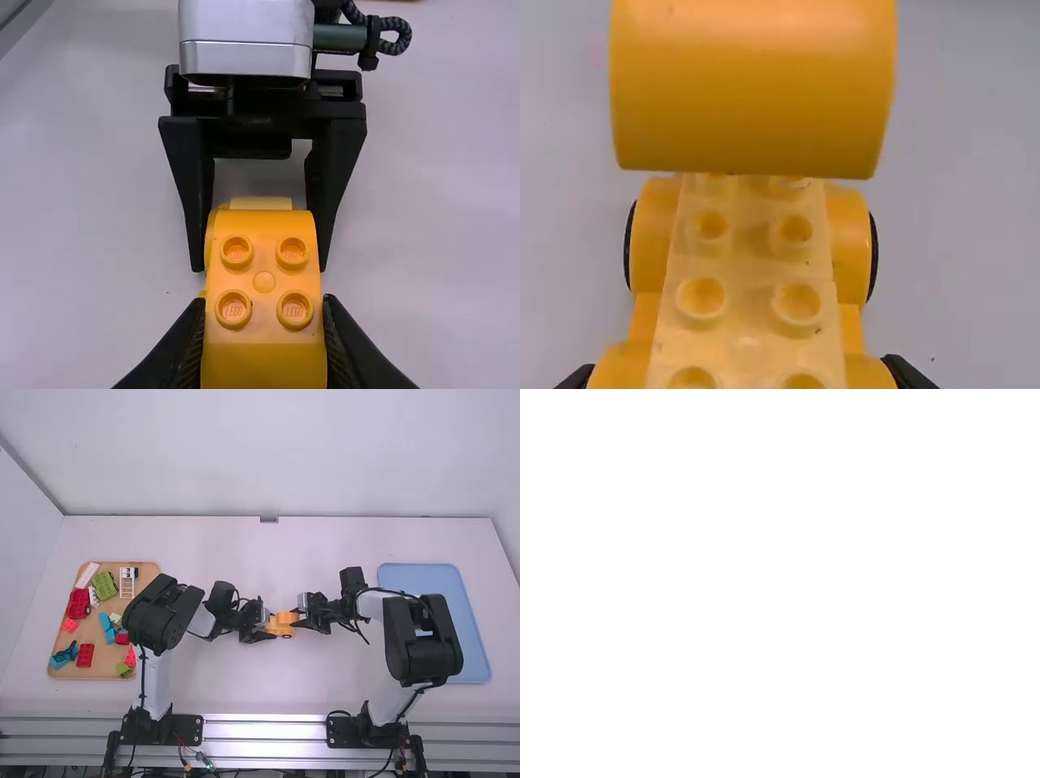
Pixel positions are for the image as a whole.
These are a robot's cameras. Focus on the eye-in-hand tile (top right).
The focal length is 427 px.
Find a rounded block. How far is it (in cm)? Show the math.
Position in the image: (753, 73)
Opposite edges: (609, 71), (894, 71)
Span in pixels = 894 - 609 = 285 px
Physical span ~ 3.6 cm
Distance from the camera = focal length * physical span / span in pixels = 427 * 3.6 / 285 = 5.4 cm
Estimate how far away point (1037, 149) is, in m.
0.17
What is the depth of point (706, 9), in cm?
5.2
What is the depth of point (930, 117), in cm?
17.9
